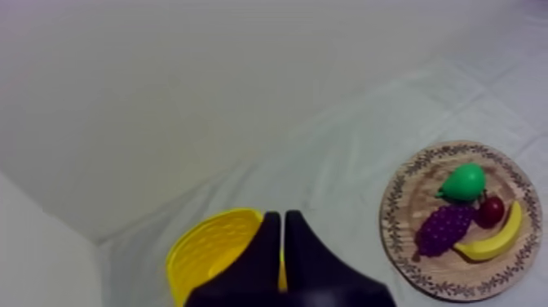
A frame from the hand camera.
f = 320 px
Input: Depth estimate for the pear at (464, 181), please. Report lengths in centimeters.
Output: Maybe 48.4 cm.
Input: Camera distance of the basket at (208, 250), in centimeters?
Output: Somewhere near 57.1 cm.
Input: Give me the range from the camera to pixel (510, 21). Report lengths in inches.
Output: Looks like 30.5 in.
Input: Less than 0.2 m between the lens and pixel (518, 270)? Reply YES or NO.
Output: NO
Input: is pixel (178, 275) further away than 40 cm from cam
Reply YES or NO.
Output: YES
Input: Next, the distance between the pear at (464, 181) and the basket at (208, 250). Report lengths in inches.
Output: 19.2 in
